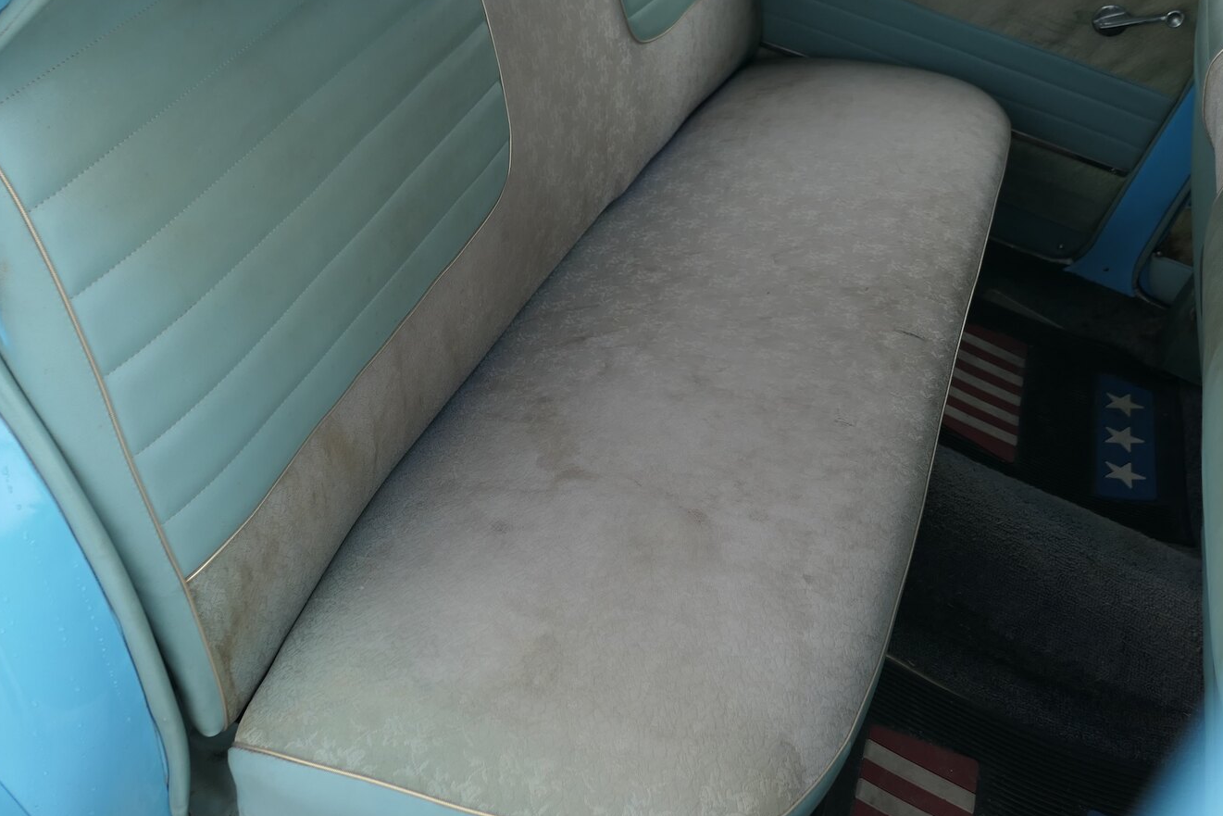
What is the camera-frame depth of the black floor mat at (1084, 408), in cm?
156.0
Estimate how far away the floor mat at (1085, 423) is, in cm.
156.0
